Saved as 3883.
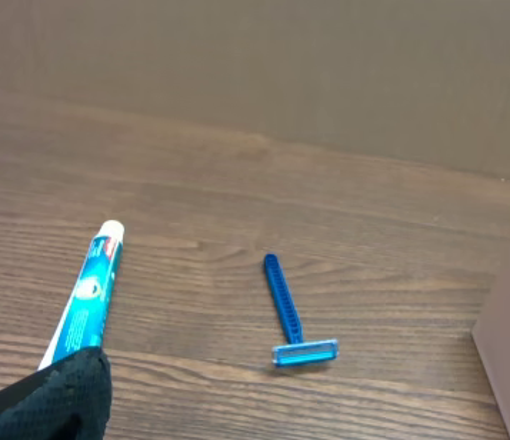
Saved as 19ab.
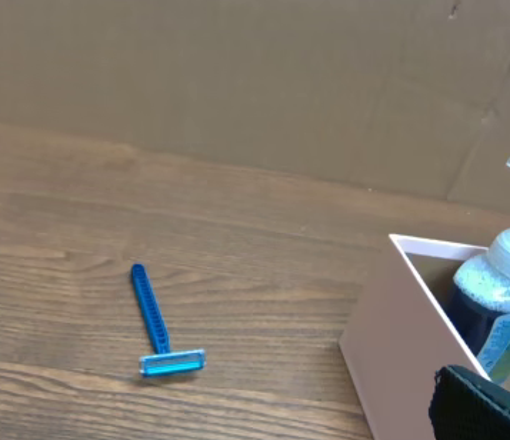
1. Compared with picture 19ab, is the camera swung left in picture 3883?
Yes.
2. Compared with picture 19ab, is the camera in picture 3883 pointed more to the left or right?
Left.
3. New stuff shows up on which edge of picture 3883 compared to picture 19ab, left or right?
Left.
